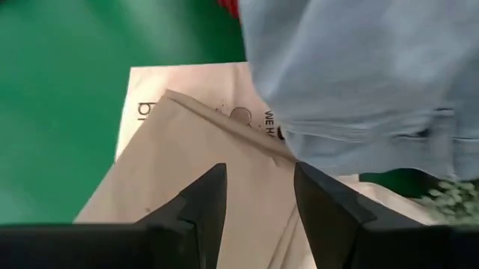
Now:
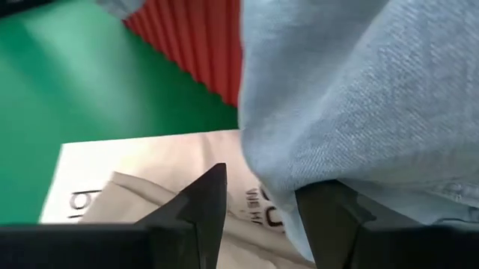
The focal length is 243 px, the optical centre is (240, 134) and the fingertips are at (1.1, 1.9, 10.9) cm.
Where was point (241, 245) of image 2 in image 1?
[252, 145]
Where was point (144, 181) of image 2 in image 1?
[188, 98]
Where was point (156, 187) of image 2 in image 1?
[196, 102]
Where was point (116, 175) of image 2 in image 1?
[168, 91]
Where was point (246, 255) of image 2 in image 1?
[255, 152]
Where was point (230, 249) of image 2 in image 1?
[244, 146]
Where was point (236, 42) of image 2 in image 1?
out of view
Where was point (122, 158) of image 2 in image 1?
[173, 79]
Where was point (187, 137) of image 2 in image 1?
[222, 66]
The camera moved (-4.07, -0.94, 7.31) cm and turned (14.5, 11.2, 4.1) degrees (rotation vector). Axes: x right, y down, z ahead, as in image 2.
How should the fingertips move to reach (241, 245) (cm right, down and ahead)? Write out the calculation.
In image 1: (252, 145)
Lens distortion: small
Corrected for the turn = (252, 145) rotated by (-14.5, -11.2, -4.1) degrees = (207, 210)
Disparity in y = 210 - 245 = -35 px
Pixels from centre = 210 - 134 = 76 px
Depth = (focal length * move down - pixels from centre * move ahead) / disparity = (243 * (-0.94) - 76 * 7.31) / (-35) = (-228.42 - 555.56) / (-35) = -783.98 / (-35) = 22.4 cm
Right of the camera = (x - centre x) * depth / focal length = (241 - 240) * 22.4 / 243 = 0.1 cm
Down from the camera = (y - centre y) * depth / focal length = (245 - 134) * 22.4 / 243 = 10.2 cm
Offset = (right, down, depth) - fingertips = (0.1, 10.2, 22.4) - (1.1, 1.9, 10.9) = (-1.0, 8.3, 11.5) cm
Is that point where the fingertips would close? no
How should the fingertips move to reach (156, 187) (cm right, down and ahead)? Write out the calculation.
In image 1: (196, 102)
Lens distortion: small
Corrected for the turn = (196, 102) rotated by (-14.5, -11.2, -4.1) degrees = (144, 169)
Disparity in y = 169 - 187 = -18 px
Pixels from centre = 169 - 134 = 35 px
Depth = (focal length * move down - pixels from centre * move ahead) / disparity = (243 * (-0.94) - 35 * 7.31) / (-18) = (-228.42 - 255.85) / (-18) = -484.27 / (-18) = 26.9 cm
Right of the camera ≈ -9.5 cm
Down from the camera ≈ 5.9 cm
Offset = (right, down, depth) - fingertips = (-9.5, 5.9, 26.9) - (1.1, 1.9, 10.9) = (-10.6, 4.0, 16.0) cm
Is that point where the fingertips would close? no
